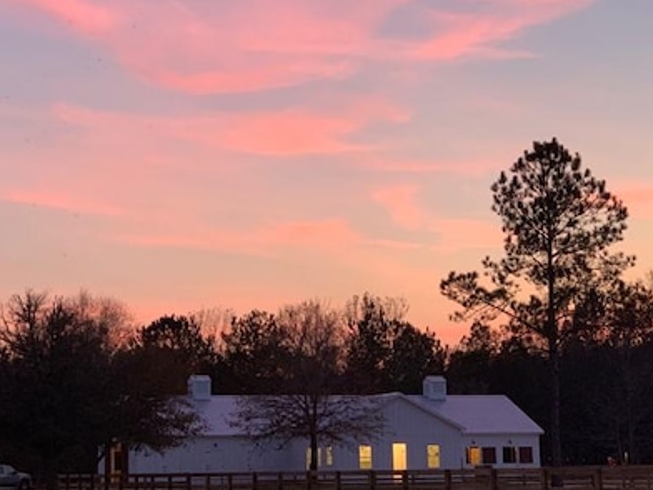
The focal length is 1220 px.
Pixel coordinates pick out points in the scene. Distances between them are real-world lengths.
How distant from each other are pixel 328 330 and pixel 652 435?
2057 cm

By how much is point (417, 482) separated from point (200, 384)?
65.9 ft

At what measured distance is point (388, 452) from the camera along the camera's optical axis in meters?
64.3

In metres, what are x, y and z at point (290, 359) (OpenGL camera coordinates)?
(-1.88, -5.97, -63.99)

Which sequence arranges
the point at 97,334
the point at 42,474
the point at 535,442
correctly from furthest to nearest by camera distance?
the point at 535,442 > the point at 97,334 > the point at 42,474

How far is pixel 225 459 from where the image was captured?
2584 inches

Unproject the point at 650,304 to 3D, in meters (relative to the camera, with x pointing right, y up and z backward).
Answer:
(14.77, -2.69, -56.42)

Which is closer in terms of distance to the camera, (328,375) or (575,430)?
(328,375)

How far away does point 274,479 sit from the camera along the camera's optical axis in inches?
2252

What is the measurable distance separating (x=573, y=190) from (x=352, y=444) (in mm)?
18740

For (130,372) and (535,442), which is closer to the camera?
(130,372)

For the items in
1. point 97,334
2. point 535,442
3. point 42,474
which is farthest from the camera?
point 535,442

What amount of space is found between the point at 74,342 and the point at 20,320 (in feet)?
8.32

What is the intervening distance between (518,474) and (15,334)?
63.7 feet

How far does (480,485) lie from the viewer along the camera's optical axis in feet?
156

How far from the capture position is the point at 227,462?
6571 cm

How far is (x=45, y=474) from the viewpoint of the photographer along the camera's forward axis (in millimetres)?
44211

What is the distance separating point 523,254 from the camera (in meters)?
53.0

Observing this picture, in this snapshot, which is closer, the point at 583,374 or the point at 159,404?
the point at 159,404

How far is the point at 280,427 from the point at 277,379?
3.33 meters

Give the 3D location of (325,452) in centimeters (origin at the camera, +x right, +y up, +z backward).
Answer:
(-5, -1084, -6409)

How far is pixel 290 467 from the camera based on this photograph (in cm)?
6692

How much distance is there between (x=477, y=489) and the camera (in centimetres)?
4648
